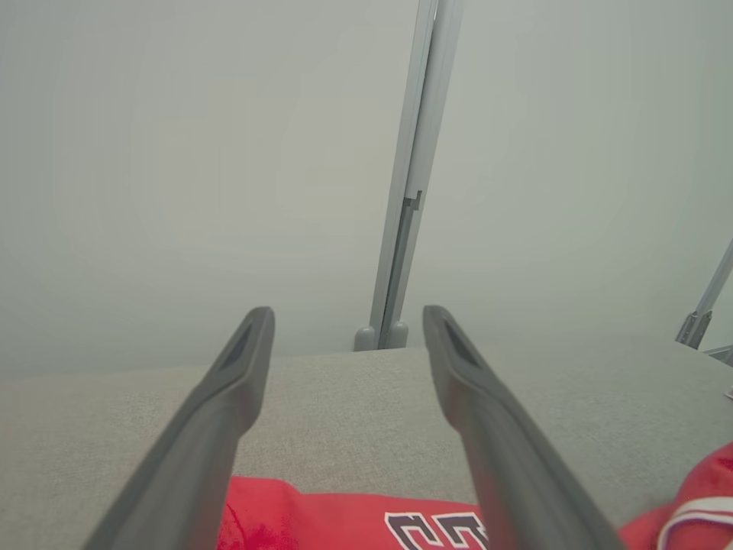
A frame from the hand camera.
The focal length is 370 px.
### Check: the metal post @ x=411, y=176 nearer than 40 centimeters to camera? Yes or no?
No

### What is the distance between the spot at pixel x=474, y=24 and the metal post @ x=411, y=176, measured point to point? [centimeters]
24.1 centimeters

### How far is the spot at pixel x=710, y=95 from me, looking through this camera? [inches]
31.4 inches

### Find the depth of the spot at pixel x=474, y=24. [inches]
23.0 inches

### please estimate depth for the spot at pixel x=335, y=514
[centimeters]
20.3 centimeters

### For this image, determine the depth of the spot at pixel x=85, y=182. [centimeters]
47.2 centimeters

